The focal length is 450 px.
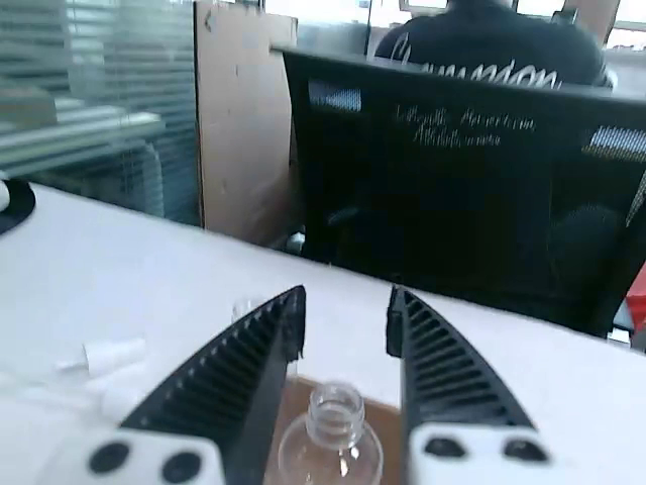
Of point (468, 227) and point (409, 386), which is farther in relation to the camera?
point (468, 227)

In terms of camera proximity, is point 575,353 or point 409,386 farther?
point 575,353

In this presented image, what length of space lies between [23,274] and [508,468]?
551mm

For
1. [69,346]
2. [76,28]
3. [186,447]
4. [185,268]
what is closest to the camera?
[186,447]

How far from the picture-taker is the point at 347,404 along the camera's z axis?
19.0 cm

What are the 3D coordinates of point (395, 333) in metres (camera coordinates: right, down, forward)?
(0.017, 0.025, 0.126)

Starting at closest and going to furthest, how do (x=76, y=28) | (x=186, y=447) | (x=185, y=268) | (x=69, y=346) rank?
(x=186, y=447) < (x=69, y=346) < (x=185, y=268) < (x=76, y=28)

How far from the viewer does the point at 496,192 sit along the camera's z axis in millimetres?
632

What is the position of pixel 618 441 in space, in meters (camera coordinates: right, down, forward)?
(0.231, 0.160, 0.367)

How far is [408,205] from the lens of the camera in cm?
68.9

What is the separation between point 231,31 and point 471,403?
1.280 m

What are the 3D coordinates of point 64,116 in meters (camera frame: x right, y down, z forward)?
(-0.565, -0.266, 0.961)

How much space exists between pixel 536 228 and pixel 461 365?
60.2cm

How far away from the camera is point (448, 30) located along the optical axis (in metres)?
0.742

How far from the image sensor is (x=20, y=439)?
0.303 m

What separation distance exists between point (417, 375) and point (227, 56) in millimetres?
1262

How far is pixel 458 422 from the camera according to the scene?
0.083 meters

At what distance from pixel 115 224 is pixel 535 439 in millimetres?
656

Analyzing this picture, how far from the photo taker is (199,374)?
9.8cm

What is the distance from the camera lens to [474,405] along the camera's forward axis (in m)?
0.088

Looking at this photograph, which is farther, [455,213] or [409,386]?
[455,213]

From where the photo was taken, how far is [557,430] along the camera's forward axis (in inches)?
14.59

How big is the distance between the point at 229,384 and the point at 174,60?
1.236 metres
